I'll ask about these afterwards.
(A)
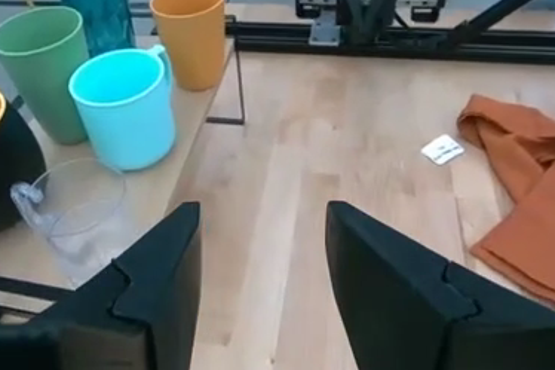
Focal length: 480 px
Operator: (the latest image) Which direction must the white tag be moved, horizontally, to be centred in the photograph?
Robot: left
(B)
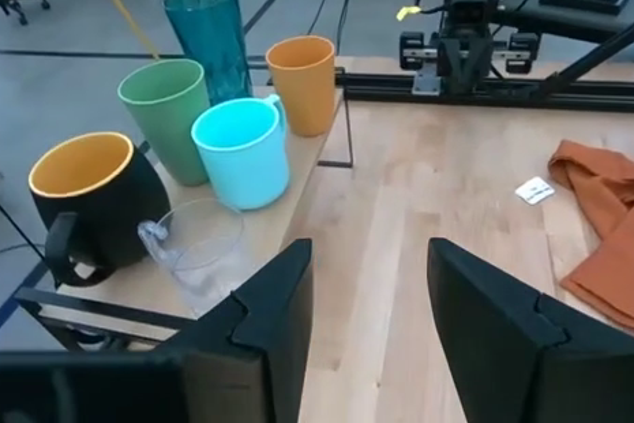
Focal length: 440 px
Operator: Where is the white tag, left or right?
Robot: right
